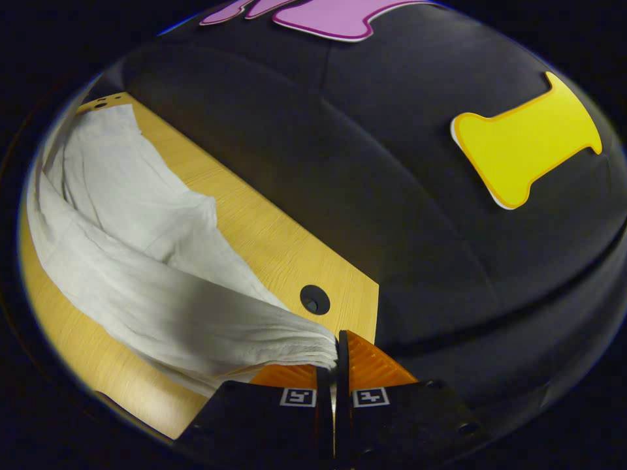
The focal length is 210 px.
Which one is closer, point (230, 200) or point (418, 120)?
point (418, 120)

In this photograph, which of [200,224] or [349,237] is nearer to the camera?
[200,224]

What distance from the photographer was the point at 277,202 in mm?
375

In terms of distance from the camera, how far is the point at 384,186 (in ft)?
0.871

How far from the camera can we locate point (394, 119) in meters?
0.197

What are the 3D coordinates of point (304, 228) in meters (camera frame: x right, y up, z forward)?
(-0.018, 0.014, 0.403)

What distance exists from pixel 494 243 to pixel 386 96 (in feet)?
0.977

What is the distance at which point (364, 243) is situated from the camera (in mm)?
359

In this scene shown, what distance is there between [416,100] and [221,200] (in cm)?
32.2

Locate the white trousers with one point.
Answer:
[159, 287]

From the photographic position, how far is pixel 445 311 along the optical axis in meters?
0.364

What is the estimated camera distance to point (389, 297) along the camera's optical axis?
1.433 feet

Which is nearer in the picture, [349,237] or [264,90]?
[264,90]

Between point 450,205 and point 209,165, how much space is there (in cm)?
42.0

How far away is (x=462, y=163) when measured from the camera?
19.9 centimetres

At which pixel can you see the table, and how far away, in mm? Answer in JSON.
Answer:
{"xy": [257, 228], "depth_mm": 329}

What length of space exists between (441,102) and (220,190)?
0.359 m

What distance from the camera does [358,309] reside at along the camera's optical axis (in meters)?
0.341

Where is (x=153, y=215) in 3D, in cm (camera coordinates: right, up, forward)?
(-20.9, 3.1, 21.3)
